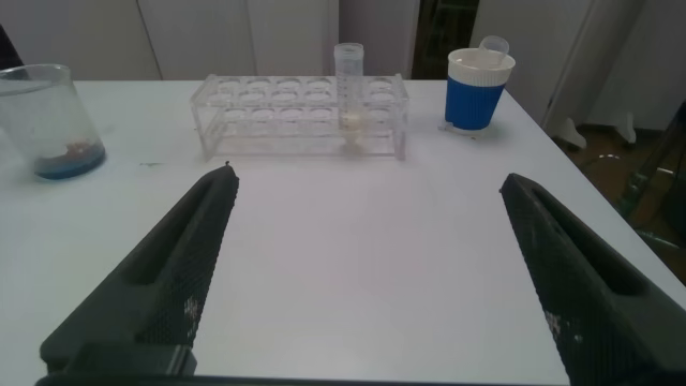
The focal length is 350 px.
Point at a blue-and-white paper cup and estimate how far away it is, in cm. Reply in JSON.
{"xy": [479, 68], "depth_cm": 43.3}
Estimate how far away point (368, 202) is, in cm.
35.3
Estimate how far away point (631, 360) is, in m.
0.066
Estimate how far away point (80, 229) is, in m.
0.324
